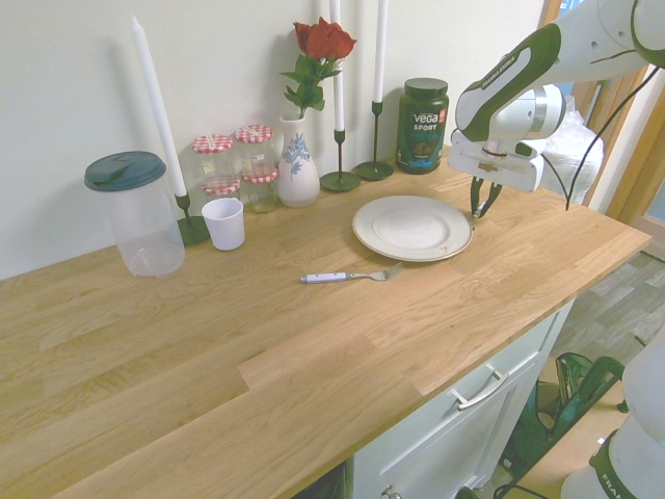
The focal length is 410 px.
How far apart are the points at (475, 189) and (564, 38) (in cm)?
43.6
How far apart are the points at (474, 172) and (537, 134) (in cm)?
19.9
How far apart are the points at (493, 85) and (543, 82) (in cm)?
8.4
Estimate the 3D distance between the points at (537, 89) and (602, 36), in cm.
21.8
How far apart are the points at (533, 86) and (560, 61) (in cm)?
5.3
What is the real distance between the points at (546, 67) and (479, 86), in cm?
13.7
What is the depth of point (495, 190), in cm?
88.5
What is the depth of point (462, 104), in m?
0.690
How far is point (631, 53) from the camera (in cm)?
45.4
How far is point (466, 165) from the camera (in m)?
0.893
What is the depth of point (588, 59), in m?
0.487
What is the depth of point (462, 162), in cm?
89.4
